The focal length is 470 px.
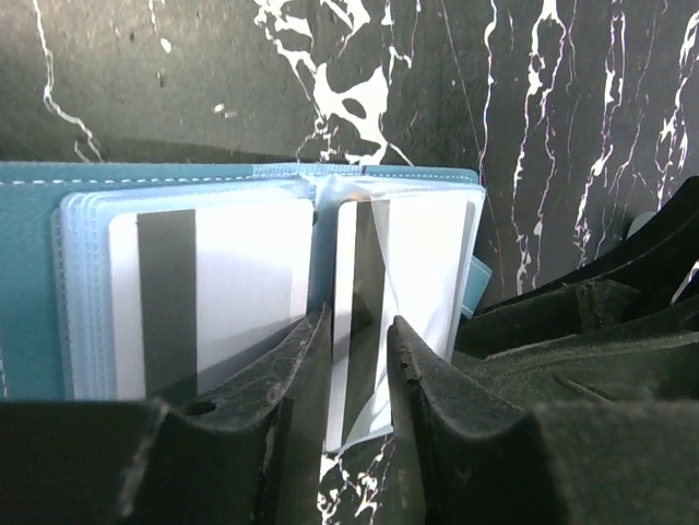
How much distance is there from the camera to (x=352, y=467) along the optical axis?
19.3 cm

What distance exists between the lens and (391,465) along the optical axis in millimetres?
210

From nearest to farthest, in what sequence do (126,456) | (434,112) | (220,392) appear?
(126,456), (220,392), (434,112)

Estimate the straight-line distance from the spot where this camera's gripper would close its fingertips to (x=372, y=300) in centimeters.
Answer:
0.9

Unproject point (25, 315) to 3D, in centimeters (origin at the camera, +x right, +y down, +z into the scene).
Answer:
(-6.4, 1.1, 9.5)

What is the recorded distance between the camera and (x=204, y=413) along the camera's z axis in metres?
0.074

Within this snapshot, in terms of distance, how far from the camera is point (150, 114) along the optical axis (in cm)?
11.1

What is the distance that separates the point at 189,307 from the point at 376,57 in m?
0.092

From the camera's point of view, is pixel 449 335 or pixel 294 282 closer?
pixel 294 282

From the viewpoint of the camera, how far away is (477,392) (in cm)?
8.5

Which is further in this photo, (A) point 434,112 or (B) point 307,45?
(A) point 434,112

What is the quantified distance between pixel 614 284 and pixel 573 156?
7.3 centimetres

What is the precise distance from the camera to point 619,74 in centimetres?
23.3

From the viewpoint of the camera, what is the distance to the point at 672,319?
145 mm

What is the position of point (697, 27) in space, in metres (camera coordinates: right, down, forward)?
(0.207, -0.139, 0.272)

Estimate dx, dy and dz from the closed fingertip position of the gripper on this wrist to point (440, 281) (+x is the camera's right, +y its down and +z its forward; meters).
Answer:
(0.030, -0.012, 0.015)

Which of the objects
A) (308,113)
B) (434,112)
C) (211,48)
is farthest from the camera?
(434,112)

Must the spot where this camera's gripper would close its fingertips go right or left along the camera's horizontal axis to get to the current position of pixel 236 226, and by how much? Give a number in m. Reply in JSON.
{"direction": "left", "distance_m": 0.028}

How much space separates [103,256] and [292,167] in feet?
0.193

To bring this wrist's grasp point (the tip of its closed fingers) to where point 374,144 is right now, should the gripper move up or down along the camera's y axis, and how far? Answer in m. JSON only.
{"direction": "up", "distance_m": 0.057}

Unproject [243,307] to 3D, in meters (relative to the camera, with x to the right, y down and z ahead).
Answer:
(-0.026, 0.011, 0.119)

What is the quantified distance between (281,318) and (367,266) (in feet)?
0.100

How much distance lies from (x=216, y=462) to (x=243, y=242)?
7.1 centimetres

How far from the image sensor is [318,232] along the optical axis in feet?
0.422

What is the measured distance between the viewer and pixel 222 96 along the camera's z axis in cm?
11.9

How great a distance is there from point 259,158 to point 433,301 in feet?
0.252

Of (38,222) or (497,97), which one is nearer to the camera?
(38,222)
